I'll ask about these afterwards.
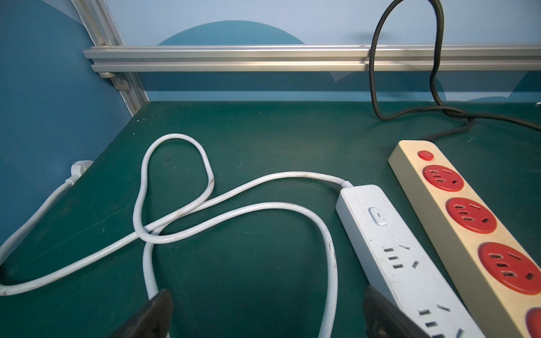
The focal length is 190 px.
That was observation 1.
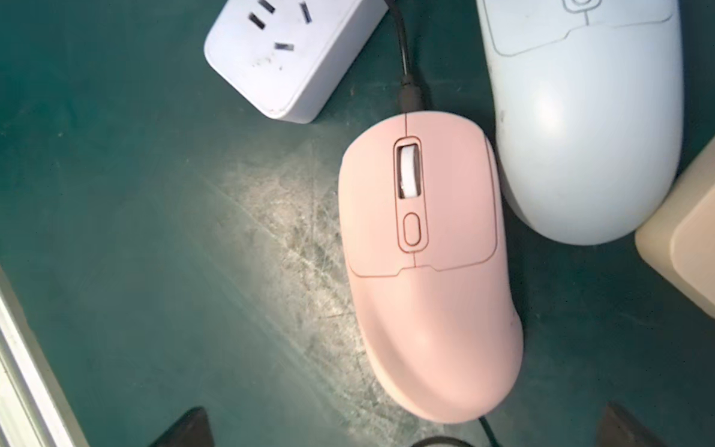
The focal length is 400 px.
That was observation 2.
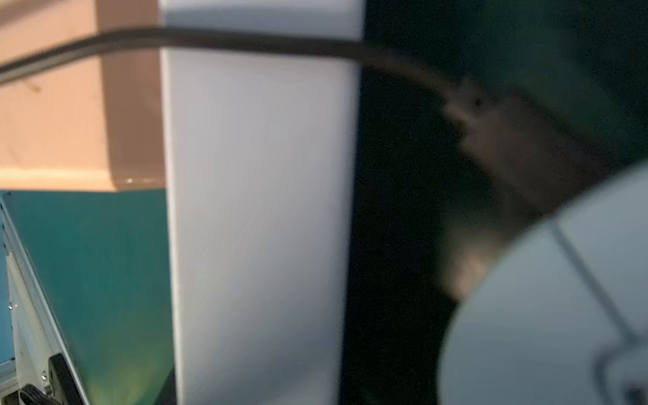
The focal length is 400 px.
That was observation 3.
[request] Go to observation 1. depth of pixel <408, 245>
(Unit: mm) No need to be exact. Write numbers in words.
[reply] One hundred fifty-three millimetres.
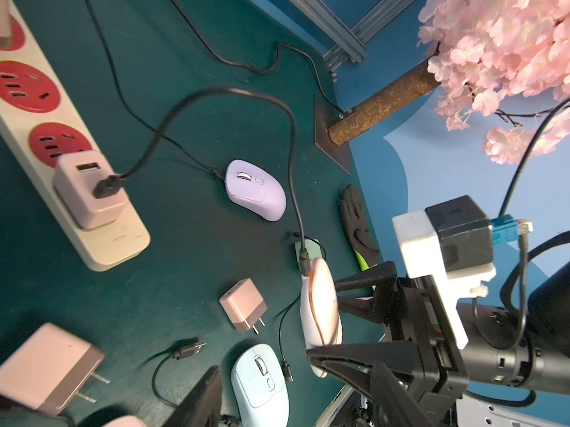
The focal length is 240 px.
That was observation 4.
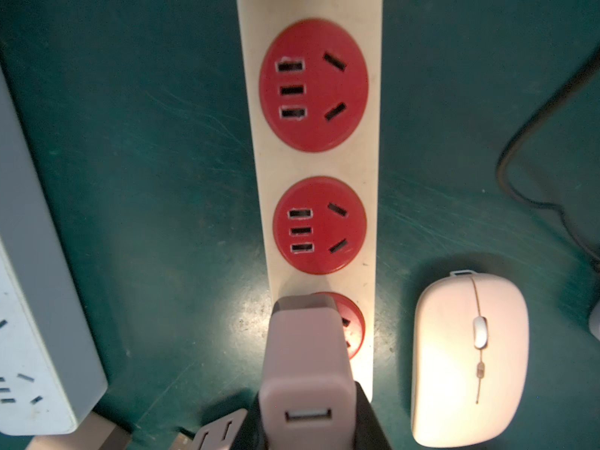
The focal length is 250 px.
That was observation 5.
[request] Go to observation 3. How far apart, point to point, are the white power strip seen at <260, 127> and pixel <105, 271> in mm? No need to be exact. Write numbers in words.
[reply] One hundred ninety-eight millimetres.
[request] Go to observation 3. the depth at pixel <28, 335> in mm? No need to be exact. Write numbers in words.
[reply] Four hundred three millimetres.
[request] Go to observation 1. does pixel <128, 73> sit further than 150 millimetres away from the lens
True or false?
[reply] True.
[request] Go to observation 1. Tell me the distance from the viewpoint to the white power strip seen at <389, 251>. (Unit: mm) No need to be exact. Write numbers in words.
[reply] One hundred forty-nine millimetres.
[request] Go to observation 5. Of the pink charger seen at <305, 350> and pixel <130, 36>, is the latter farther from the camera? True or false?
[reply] True.
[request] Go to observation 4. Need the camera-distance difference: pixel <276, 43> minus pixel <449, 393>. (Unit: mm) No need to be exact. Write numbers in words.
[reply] Three hundred seventy-six millimetres.
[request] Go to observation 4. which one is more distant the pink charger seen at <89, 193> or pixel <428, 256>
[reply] The pink charger seen at <89, 193>.
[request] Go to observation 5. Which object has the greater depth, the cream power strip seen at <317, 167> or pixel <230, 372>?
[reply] Pixel <230, 372>.
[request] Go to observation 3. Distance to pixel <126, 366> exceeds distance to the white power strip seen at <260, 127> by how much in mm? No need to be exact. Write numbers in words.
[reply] One hundred sixty millimetres.
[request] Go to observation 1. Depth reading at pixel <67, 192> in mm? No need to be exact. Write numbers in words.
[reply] Two hundred thirty-six millimetres.
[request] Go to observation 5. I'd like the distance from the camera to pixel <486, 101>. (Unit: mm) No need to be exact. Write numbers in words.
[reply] One hundred twelve millimetres.
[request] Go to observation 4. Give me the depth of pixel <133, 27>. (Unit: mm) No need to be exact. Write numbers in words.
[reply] Three hundred three millimetres.
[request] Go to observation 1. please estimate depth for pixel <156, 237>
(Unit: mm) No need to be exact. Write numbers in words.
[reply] One hundred eighty-one millimetres.
